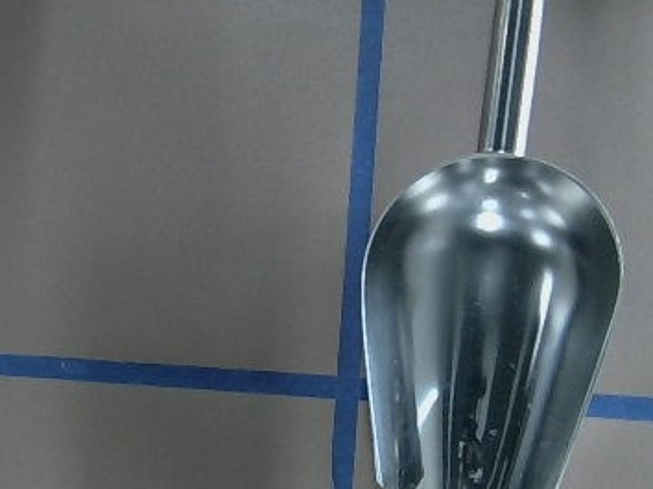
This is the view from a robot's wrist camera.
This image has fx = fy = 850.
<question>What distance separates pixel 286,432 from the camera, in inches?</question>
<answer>Around 14.4 in.</answer>
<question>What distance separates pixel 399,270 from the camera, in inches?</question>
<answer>Around 13.2 in.</answer>
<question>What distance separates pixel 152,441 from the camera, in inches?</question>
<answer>Around 14.5 in.</answer>
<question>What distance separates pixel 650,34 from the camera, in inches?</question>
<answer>Around 15.1 in.</answer>
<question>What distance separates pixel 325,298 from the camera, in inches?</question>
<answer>Around 14.7 in.</answer>
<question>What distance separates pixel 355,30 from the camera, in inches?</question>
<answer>Around 15.3 in.</answer>
